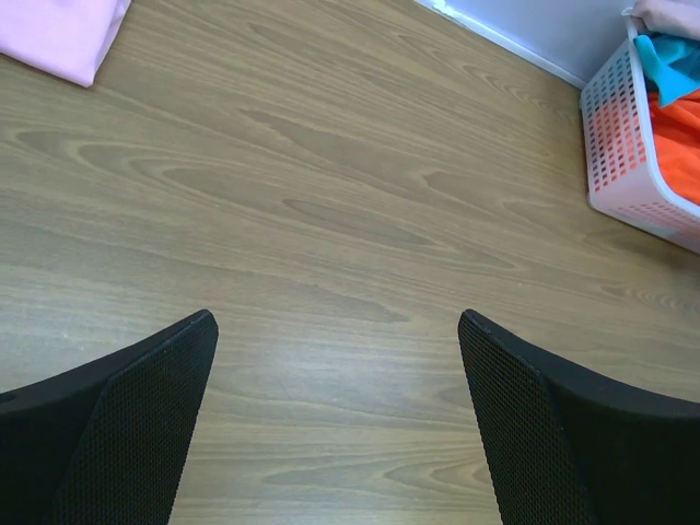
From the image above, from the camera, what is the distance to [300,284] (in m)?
0.349

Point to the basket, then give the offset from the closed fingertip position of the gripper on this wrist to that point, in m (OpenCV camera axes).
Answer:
(634, 143), offset (0.326, -0.159, 0.332)

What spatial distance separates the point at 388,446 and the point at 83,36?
386mm

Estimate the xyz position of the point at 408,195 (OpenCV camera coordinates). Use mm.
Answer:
(55, -72, 424)

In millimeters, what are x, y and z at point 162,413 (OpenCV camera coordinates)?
(-49, 37, 109)

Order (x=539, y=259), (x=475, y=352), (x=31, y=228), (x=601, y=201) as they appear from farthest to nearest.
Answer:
1. (x=601, y=201)
2. (x=539, y=259)
3. (x=31, y=228)
4. (x=475, y=352)

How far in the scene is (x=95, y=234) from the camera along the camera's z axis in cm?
29.2

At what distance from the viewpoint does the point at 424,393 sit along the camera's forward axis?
0.374 m

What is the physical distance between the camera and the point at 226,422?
0.977ft

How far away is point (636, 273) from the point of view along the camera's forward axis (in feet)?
1.847

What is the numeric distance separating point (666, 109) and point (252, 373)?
1.860 feet

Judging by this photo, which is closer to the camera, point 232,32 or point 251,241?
point 251,241

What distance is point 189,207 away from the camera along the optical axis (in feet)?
1.068

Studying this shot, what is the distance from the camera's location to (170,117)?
0.337 meters

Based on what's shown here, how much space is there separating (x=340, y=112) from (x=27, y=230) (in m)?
0.274

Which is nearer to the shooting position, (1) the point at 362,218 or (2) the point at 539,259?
(1) the point at 362,218

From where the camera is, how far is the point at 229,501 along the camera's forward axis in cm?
28.5

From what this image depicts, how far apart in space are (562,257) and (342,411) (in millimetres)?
331
